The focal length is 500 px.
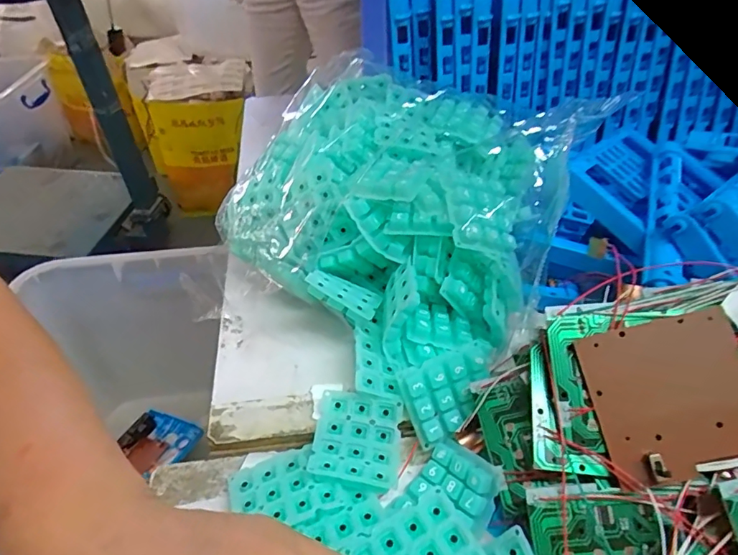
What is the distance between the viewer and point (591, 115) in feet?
1.116

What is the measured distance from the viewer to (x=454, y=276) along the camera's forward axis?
339 millimetres

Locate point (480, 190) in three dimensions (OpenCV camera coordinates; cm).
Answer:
(7.4, -5.8, 33.5)

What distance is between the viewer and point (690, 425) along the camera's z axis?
24.2cm

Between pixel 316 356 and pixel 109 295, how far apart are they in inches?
30.35

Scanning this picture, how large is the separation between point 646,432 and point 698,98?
38.5 centimetres

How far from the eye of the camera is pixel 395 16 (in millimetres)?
436

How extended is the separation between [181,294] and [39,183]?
0.922 meters

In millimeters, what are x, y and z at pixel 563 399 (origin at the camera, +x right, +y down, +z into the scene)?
(99, 62, 256)

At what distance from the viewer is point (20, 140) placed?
182.8 cm

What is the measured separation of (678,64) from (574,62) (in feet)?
0.305

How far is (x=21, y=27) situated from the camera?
6.750 feet

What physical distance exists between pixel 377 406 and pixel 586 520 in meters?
0.127

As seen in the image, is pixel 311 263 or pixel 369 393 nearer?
pixel 369 393

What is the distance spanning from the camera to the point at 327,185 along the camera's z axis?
1.150ft

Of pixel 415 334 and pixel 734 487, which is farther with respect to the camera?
pixel 415 334

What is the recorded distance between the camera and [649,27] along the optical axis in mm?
448

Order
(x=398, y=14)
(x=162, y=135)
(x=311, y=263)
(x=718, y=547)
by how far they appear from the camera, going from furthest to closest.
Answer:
(x=162, y=135) > (x=398, y=14) > (x=311, y=263) > (x=718, y=547)

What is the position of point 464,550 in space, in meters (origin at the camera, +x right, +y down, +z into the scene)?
(0.046, 0.132, 0.244)

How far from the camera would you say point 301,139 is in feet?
1.286

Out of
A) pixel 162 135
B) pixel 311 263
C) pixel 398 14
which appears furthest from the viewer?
pixel 162 135

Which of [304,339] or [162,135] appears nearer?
[304,339]

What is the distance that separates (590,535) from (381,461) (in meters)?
0.111
